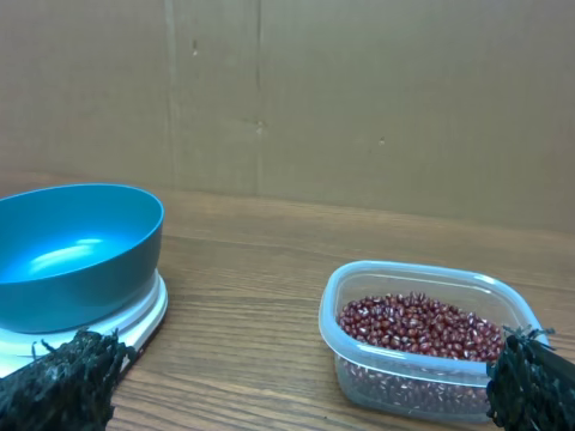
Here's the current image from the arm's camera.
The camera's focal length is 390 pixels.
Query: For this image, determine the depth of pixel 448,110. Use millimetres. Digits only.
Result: 543
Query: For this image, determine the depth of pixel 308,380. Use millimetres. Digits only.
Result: 316
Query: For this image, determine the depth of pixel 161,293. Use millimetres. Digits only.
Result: 378
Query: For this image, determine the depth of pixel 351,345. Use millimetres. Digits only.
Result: 252
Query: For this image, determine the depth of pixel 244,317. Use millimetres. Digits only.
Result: 384
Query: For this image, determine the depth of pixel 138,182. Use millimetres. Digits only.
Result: 698
